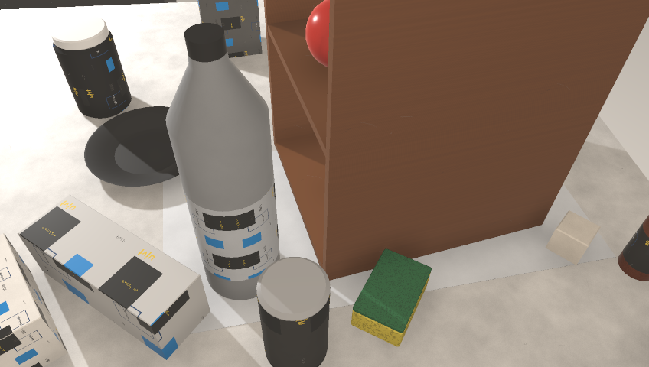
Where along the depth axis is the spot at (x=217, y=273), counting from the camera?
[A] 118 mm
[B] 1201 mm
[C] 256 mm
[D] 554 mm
D
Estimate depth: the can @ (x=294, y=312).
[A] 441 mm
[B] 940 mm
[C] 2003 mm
A
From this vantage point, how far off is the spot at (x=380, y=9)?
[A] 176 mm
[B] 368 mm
B
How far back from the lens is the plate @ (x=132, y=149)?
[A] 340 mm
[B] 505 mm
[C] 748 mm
C
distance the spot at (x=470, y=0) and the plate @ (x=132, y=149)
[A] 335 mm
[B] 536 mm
B
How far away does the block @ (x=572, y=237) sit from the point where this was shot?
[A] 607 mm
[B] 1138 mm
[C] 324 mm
A
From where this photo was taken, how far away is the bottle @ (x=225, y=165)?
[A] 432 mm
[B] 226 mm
A
